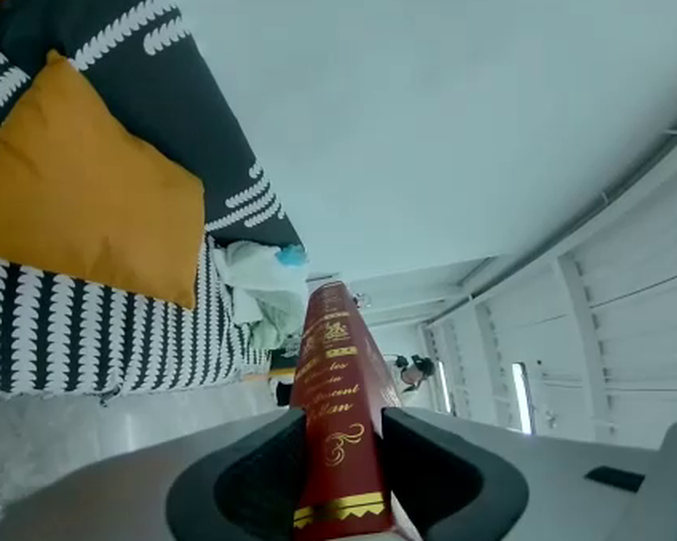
Which has more distance from the camera: the point at (x=310, y=380) or the point at (x=300, y=449)? the point at (x=310, y=380)
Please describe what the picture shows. A gripper holds a dark red book with gold decoration on its spine, in a pale room with an orange cushion and black-and-white patterned fabric on the left.
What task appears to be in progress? The gripper appears to be holding and moving a dark red book.
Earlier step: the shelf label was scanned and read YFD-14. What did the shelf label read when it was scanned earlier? The shelf label read YFD-14.
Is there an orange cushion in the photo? Yes, there is.
Find the distance between the book at pixel (x=334, y=414) and the camera. Use cm. A rough figure will do. 9 centimeters
